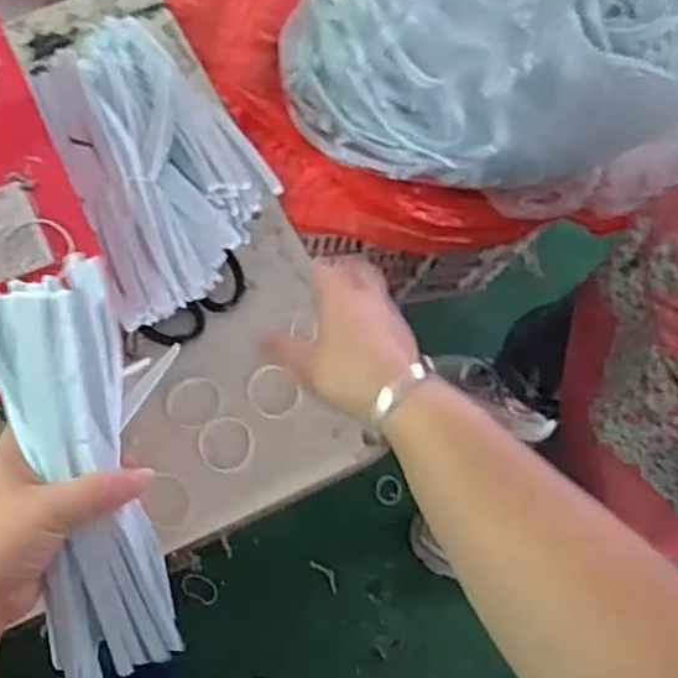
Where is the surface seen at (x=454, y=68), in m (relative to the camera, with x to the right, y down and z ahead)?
(0.084, -0.217, 0.662)

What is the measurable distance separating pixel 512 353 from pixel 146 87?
80.1cm

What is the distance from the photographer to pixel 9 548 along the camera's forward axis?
0.324 metres

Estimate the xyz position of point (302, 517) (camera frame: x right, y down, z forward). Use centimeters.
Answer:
(-7.3, 31.3, 130.9)

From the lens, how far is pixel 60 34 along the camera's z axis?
2.344 feet

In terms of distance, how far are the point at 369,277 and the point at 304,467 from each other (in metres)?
0.201

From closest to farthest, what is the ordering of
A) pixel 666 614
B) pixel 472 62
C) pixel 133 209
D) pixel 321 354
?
pixel 666 614 < pixel 321 354 < pixel 133 209 < pixel 472 62

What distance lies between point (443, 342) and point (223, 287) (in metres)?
1.099

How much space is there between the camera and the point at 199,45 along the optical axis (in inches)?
31.38

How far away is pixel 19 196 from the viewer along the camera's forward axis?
1.491 ft

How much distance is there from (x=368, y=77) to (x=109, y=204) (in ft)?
0.855

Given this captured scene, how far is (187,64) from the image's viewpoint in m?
0.725

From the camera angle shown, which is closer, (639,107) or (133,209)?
(133,209)

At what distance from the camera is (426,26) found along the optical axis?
641 mm

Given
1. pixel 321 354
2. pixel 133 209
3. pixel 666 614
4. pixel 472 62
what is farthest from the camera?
pixel 472 62

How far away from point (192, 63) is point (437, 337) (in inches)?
42.27

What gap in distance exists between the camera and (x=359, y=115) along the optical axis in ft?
2.324

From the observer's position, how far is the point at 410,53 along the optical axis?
0.653m

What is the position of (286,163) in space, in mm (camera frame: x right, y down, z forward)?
(-61, -176, 782)

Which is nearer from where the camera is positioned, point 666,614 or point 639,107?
point 666,614

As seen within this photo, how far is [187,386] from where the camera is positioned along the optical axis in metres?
0.626

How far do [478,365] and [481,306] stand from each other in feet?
0.864
